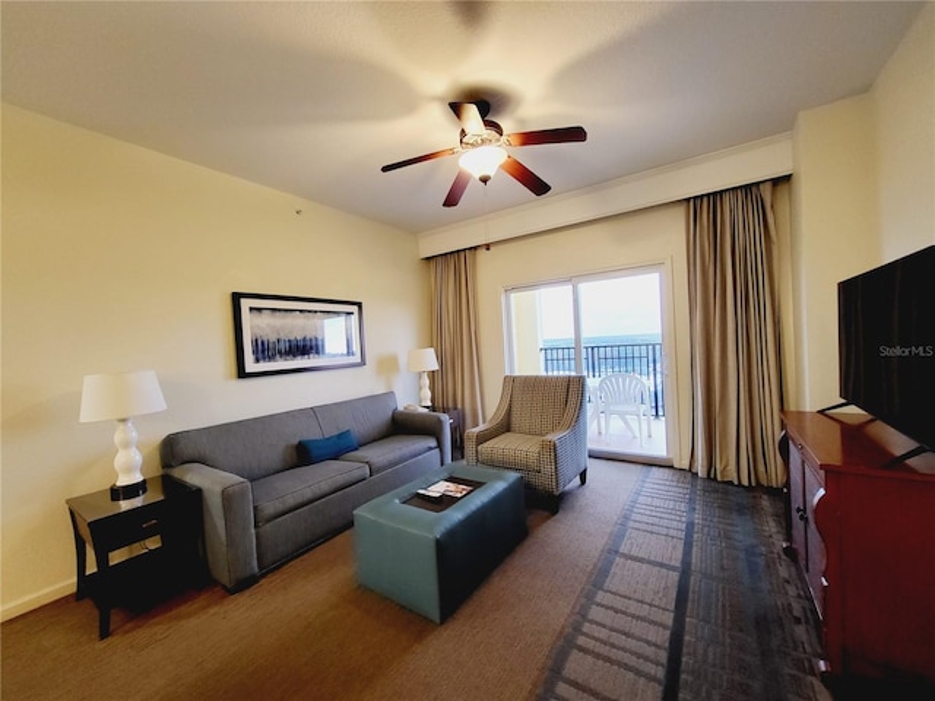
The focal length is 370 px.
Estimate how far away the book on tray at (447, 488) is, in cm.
220.9
